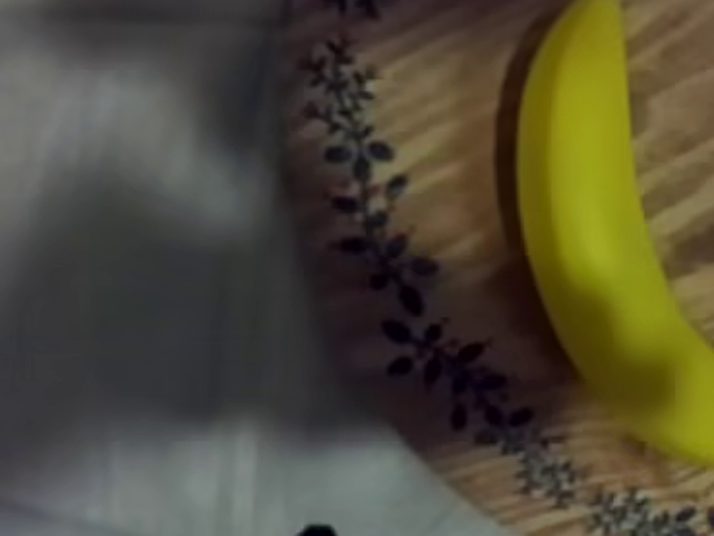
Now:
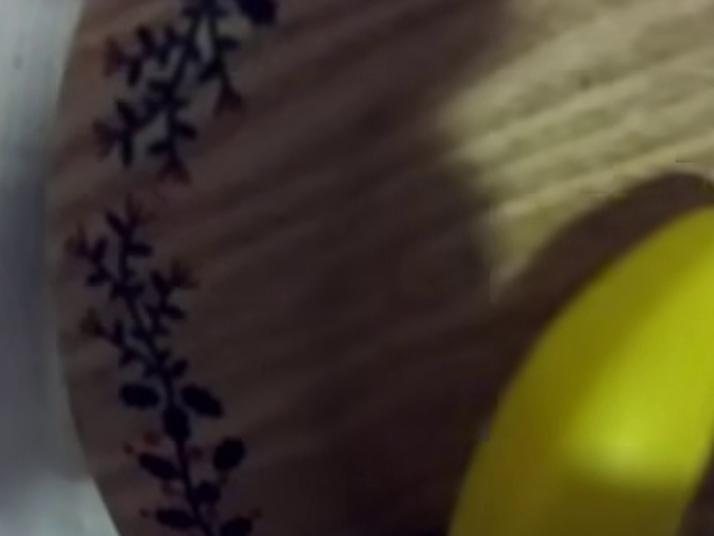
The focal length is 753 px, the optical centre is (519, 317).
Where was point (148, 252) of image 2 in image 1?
[344, 63]
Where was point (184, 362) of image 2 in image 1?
[364, 130]
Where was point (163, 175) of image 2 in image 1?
[356, 18]
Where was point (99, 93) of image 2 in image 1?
out of view
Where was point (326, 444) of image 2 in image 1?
[453, 172]
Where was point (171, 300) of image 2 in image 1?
[357, 91]
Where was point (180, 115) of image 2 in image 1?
out of view
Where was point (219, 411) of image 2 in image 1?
[385, 159]
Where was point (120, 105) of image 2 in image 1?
out of view
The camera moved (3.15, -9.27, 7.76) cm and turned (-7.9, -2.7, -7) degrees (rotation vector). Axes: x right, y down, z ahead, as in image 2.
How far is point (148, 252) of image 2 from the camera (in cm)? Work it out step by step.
Match in image 1: (344, 63)
Lens distortion: too large to triangulate
Estimated depth ≈ 11.2 cm
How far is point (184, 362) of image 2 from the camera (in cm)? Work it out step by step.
Match in image 1: (364, 130)
Lens distortion: too large to triangulate
Estimated depth ≈ 11.9 cm
